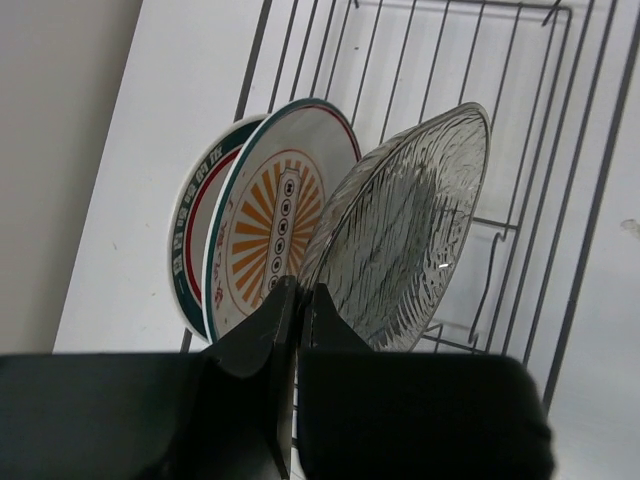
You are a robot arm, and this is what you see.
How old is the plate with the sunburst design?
Can't tell from the photo.
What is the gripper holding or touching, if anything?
The gripper's fingers appear to be closed on or touching the edge of the clear, ridged plate.
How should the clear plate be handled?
Grip it gently by the rim and avoid knocking it.
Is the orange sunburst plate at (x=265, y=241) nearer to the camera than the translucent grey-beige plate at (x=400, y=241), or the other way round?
The translucent grey-beige plate.
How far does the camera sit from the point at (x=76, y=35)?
Around 40.8 cm.
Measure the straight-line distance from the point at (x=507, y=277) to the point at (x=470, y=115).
Around 21.8 cm.
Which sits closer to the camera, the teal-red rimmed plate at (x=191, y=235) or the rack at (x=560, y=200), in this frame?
The teal-red rimmed plate.
